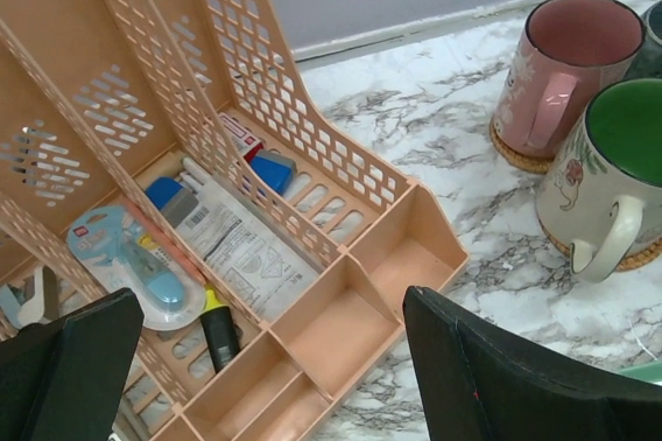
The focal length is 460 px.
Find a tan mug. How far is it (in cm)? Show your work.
Position in the image: (600, 188)
Endpoints: (599, 93), (599, 280)
Apparent span = 280 - 93 = 187 px
Real span ≈ 14.0 cm
Distance = focal length · real span / apparent span = 460 · 14.0 / 187 = 34.4 cm
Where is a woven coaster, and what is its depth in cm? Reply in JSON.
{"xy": [536, 165], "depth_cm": 44.5}
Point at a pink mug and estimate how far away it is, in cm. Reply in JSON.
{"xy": [580, 42], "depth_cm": 38.8}
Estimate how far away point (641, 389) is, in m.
0.064
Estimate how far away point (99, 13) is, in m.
0.361
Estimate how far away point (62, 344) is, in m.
0.099
